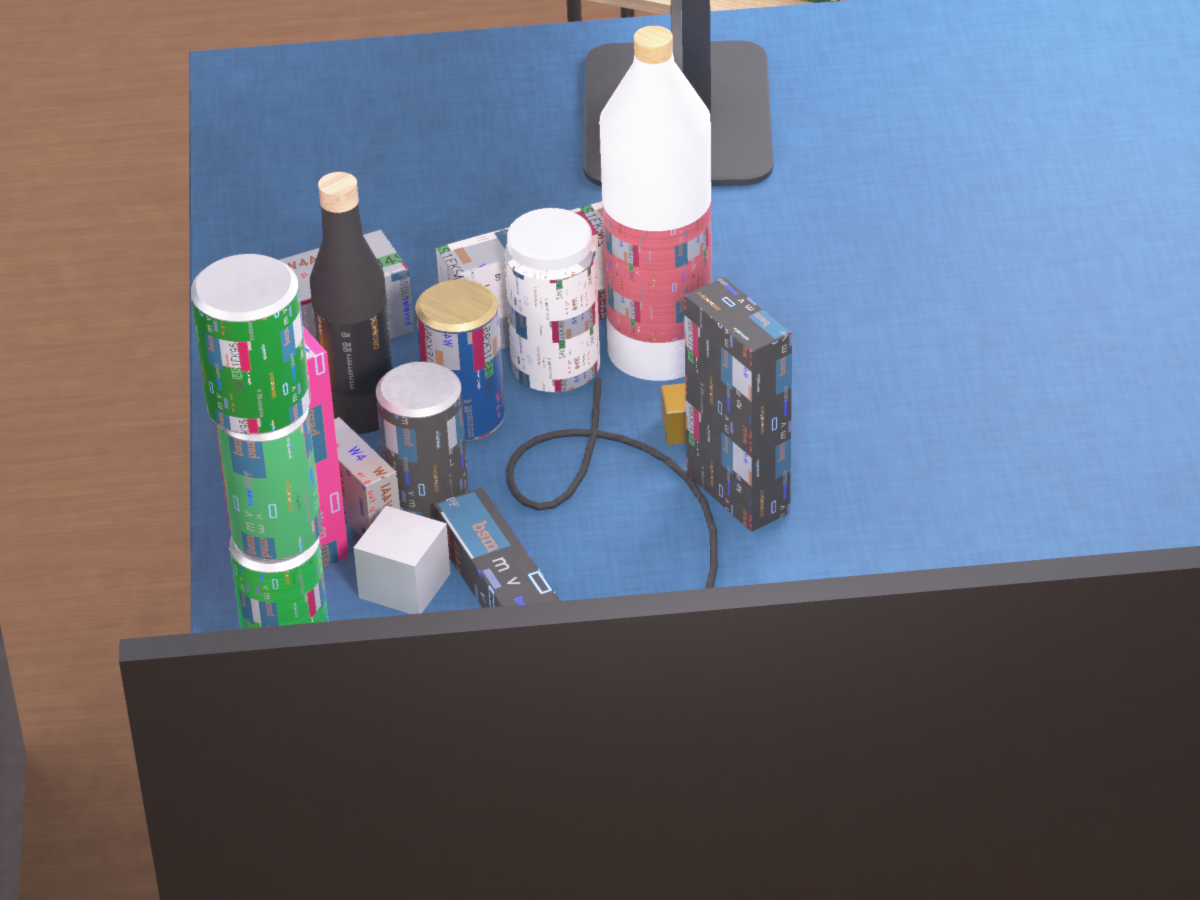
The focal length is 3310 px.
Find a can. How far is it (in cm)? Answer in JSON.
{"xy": [251, 344], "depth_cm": 227.4}
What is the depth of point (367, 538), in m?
2.53
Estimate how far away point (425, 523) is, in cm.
254.3
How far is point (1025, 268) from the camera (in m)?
2.85
